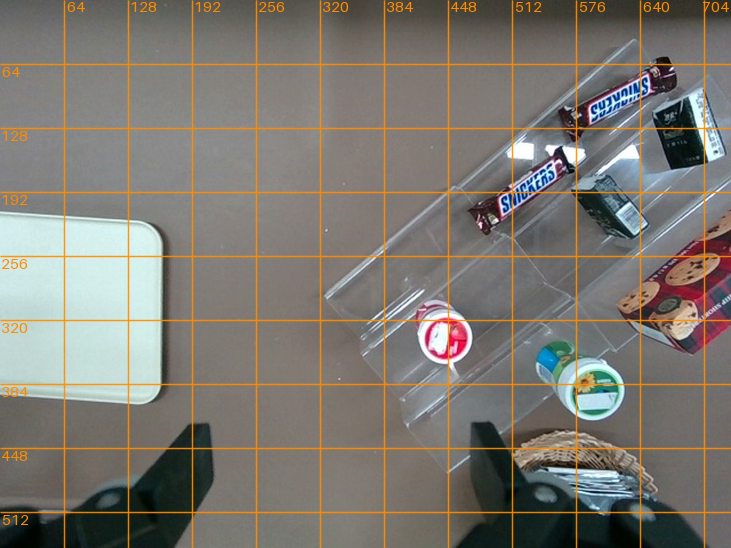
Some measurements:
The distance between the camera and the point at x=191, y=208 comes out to 0.61 metres.
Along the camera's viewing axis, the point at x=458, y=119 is 0.58 metres out.
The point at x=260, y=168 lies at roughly 0.60 metres from the camera.
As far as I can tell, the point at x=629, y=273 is 0.55 metres from the camera.
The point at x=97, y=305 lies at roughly 0.63 metres from the camera.
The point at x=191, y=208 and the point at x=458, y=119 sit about 0.37 metres from each other.
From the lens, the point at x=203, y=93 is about 0.59 metres away.
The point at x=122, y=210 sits 0.61 metres from the camera.
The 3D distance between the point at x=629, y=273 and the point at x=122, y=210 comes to 0.66 metres.
